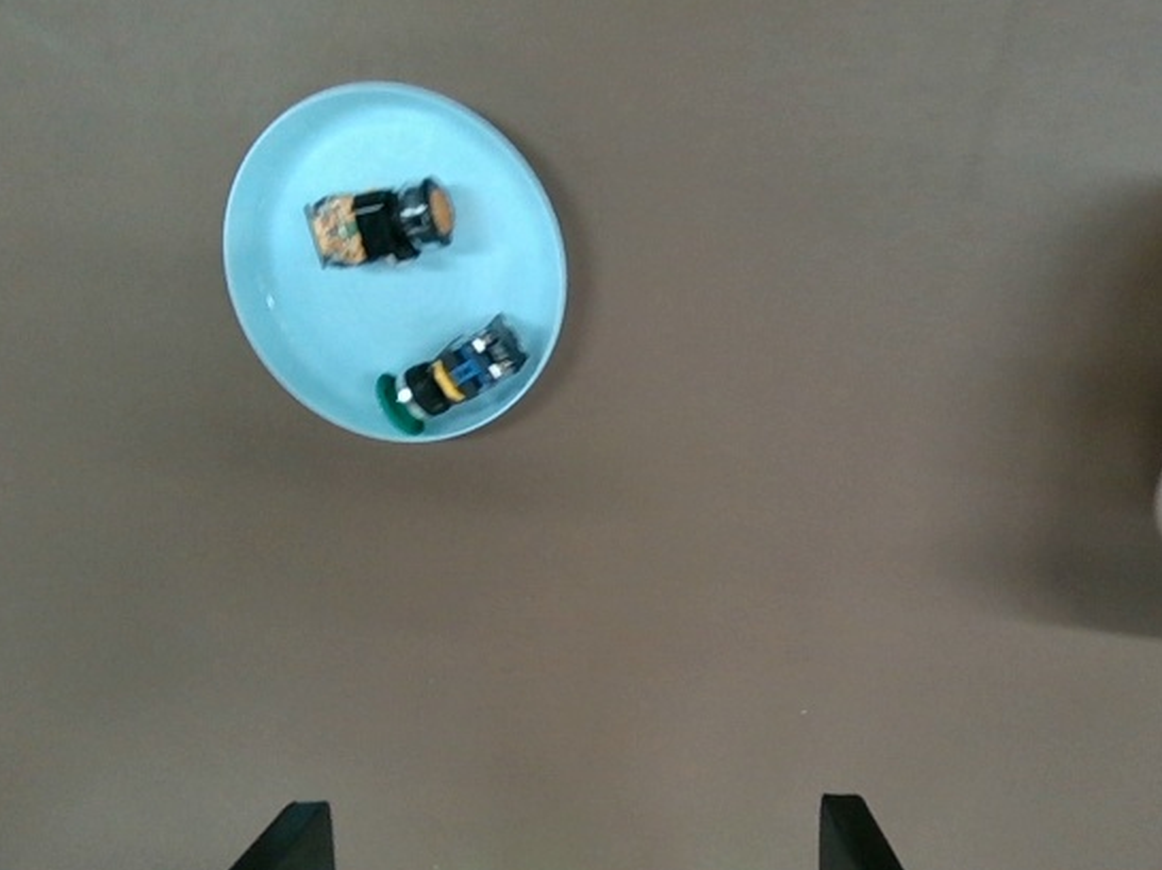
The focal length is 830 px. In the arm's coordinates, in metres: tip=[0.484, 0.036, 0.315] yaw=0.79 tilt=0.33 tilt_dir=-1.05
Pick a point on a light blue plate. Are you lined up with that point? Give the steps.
Light blue plate: at (326, 328)
Spot straight below the gripper: (666, 384)
Error right in the picture ≈ -0.190 m
Error up in the picture ≈ 0.031 m
Picture right, in the arm's axes = (cos(yaw), sin(yaw)) = (cos(0.79), sin(0.79)) = (0.704, 0.710)
Picture up, in the arm's axes = (-sin(yaw), cos(yaw)) = (-0.710, 0.704)
Move = error right × picture right + error up × picture up = -0.190 × (0.704, 0.710) + 0.031 × (-0.710, 0.704) = (-0.156, -0.113) m
New position = tip + move = (0.484, 0.036) + (-0.156, -0.113) = (0.328, -0.077) m
Distance to move = √((-0.156)² + (-0.113)²) = 0.193 m
Lined up (within 0.02 m)? 0.193 ≥ 0.02, so no
